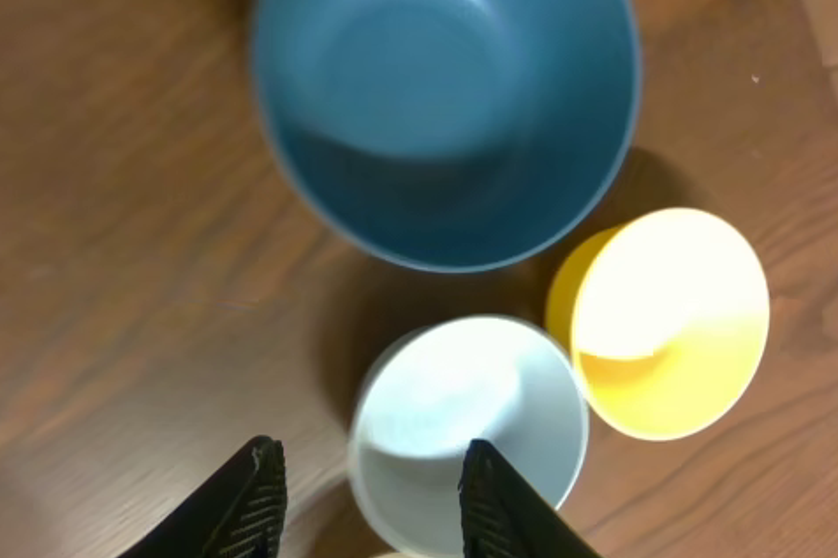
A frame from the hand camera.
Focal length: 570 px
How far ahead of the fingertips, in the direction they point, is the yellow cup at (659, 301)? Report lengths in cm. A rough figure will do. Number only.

23

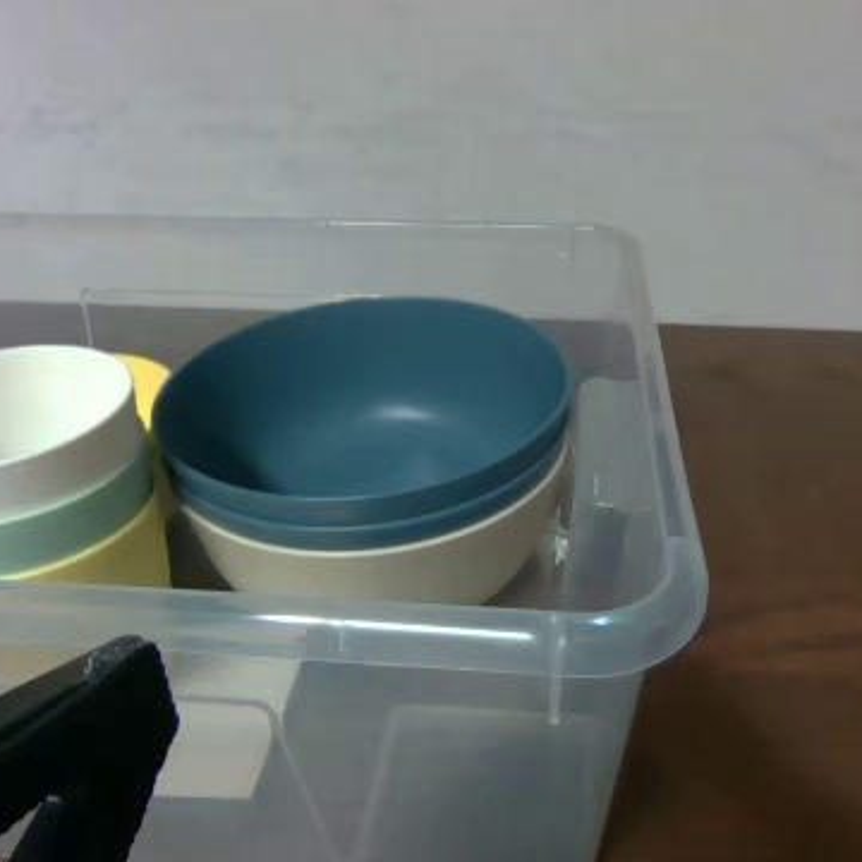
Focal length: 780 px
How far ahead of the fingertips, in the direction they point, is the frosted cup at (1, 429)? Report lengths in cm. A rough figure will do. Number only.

16

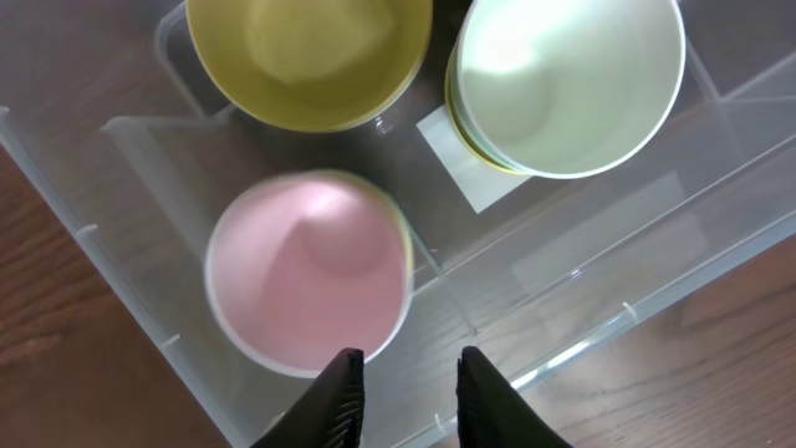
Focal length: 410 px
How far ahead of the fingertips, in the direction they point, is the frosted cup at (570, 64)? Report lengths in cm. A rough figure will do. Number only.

14

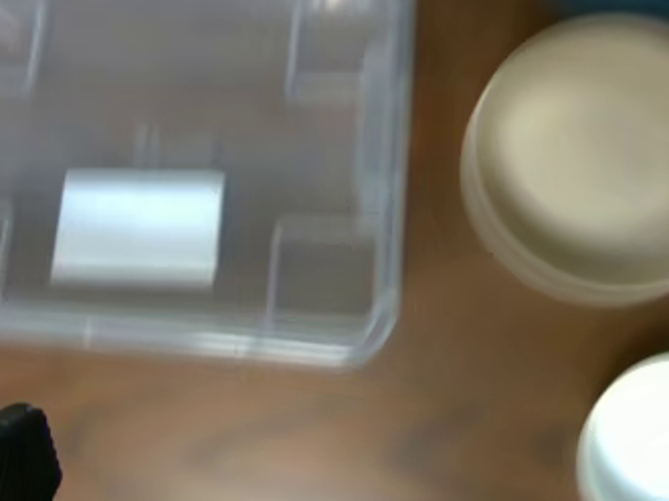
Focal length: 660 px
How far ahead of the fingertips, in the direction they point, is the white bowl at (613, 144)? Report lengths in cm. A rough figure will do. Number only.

35

